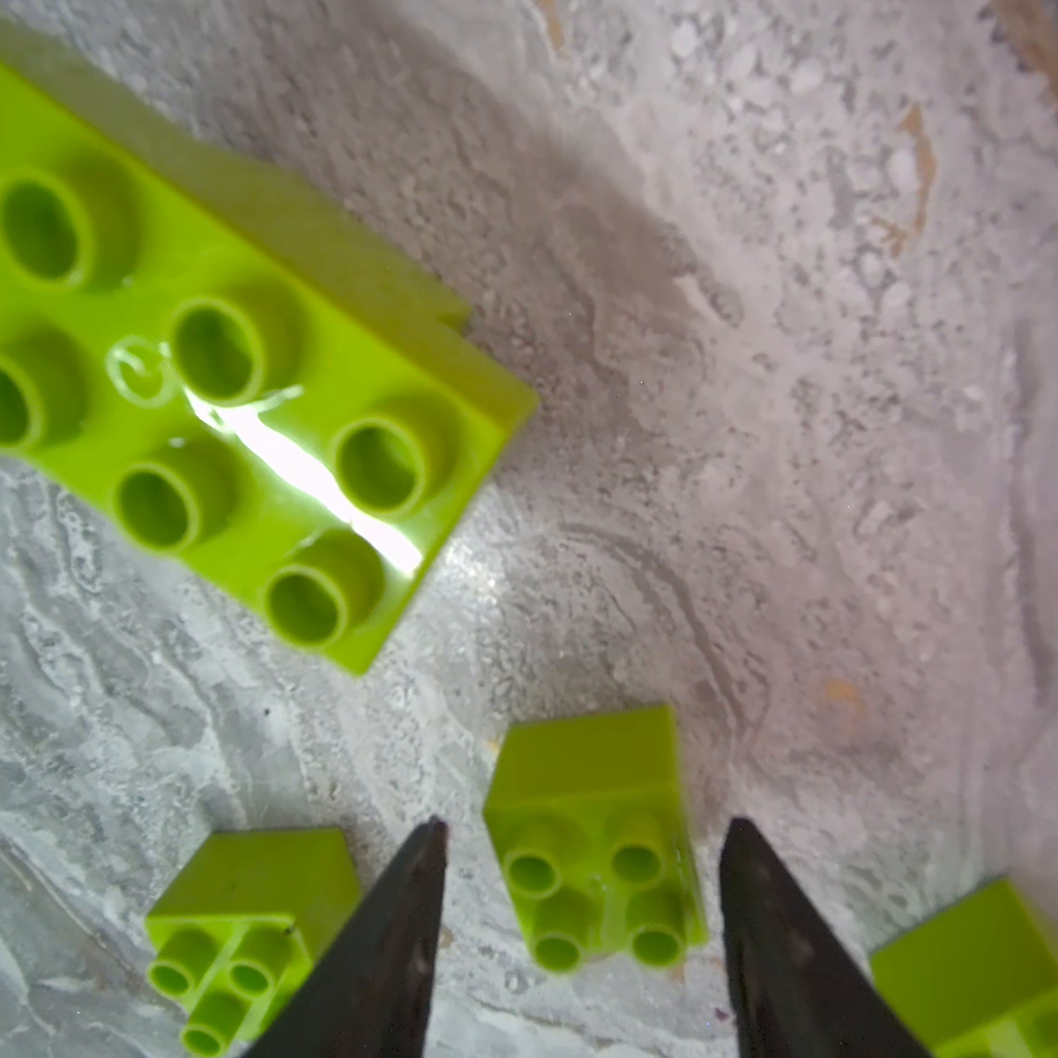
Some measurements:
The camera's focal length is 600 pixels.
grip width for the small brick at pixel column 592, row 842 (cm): 3.0
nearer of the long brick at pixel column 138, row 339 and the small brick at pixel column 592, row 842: long brick
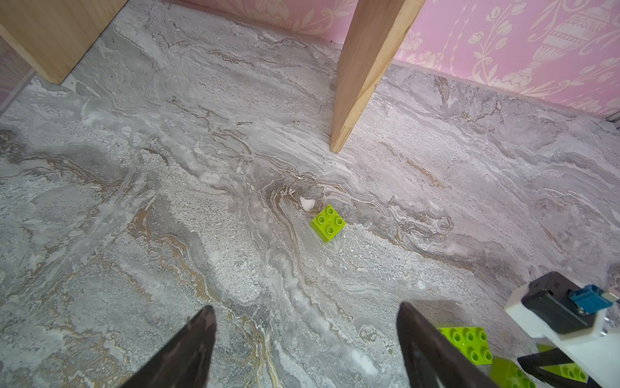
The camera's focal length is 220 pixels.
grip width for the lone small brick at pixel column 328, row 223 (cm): 3.6
